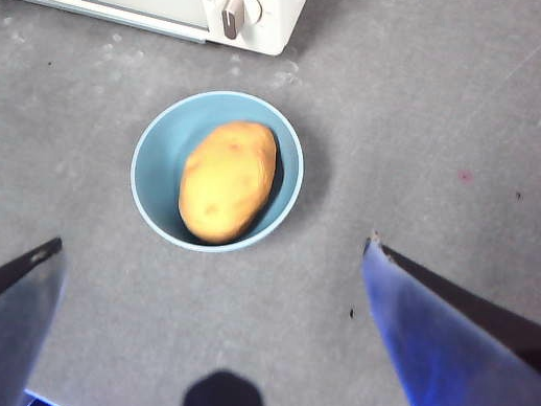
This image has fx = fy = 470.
The separation between the fingertips and the potato measures 0.186 m.
For the fingers to line up with the blue bowl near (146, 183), the hand should shift 0.049 m to the left.
Moving straight along its axis, the tool tip reaches the level of the blue bowl after 0.198 m.
